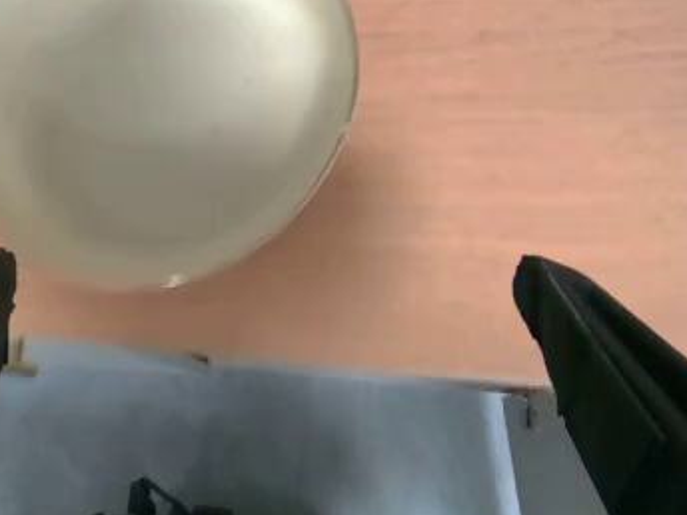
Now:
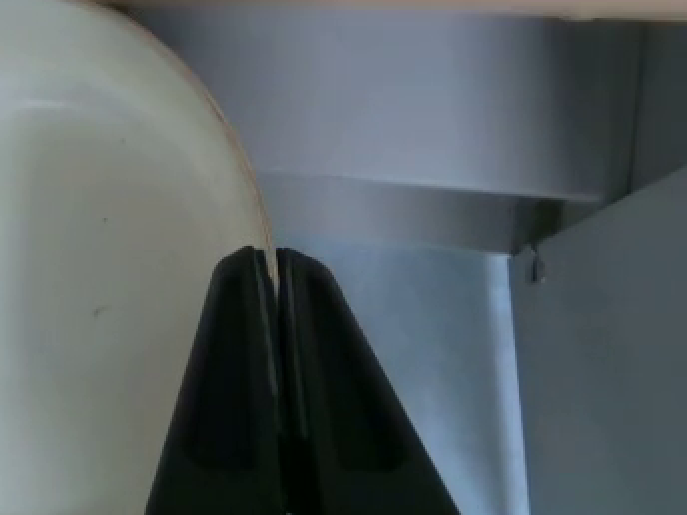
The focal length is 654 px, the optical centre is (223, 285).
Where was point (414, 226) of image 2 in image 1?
hidden
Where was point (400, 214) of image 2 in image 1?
hidden
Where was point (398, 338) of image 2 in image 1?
[410, 467]
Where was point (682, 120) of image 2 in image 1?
hidden
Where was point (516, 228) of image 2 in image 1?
hidden
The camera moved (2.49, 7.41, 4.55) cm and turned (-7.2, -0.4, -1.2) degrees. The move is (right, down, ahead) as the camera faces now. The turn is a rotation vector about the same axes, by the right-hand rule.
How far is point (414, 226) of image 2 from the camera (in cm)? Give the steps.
Same point in image 1: hidden, so can't triangulate
Depth by eye ≈ 78.0 cm
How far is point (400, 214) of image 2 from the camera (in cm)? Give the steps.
Same point in image 1: hidden, so can't triangulate
Depth by eye ≈ 78.3 cm
